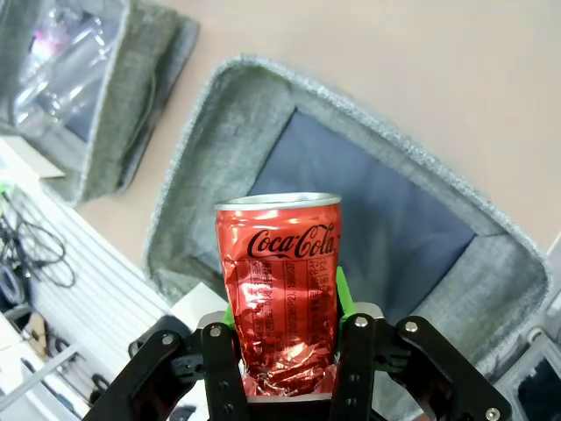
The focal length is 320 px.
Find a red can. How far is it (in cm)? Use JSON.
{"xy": [277, 239], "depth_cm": 10.3}
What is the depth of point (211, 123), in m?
0.234
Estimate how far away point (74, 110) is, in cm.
34.9
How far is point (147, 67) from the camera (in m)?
0.257
